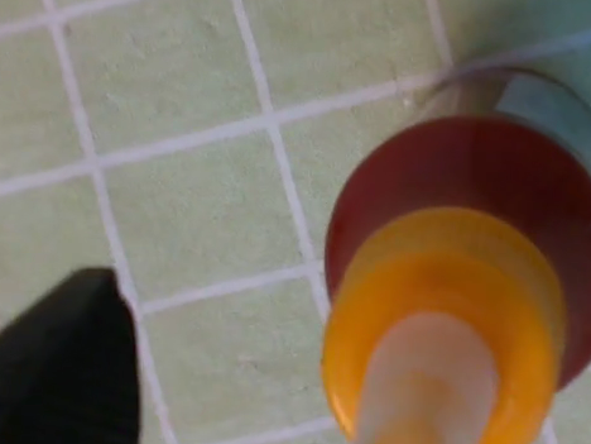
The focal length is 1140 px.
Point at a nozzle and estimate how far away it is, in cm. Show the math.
Pixel: (428, 394)
Edges: (361, 395), (483, 430)
Size in the image = √((483 − 361)² + (430 − 395)²) = 127 px
True size ≈ 1.4 cm
Distance = focal length × true size ÷ size in the image = 1140 × 1.4 ÷ 127 = 12.6 cm
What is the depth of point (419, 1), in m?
0.278
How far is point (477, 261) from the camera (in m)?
0.139
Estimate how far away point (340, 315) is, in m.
0.141
